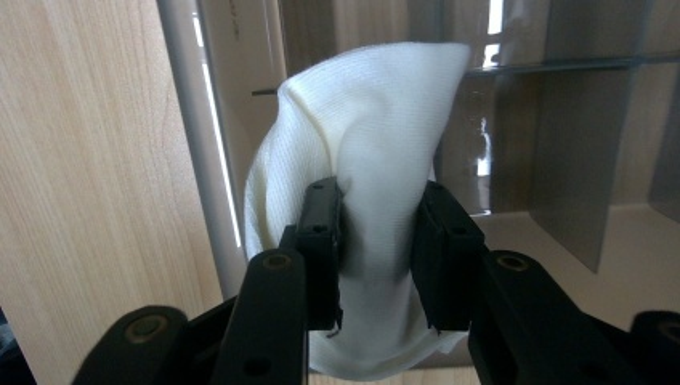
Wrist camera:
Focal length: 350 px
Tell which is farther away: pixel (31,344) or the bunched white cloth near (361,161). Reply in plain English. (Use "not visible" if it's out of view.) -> Of pixel (31,344) and the bunched white cloth near (361,161), the camera is farther from pixel (31,344).
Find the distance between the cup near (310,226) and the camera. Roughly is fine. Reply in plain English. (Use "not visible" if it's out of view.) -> not visible
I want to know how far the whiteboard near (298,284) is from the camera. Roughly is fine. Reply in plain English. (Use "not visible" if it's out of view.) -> not visible
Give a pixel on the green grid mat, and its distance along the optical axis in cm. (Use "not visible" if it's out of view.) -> not visible
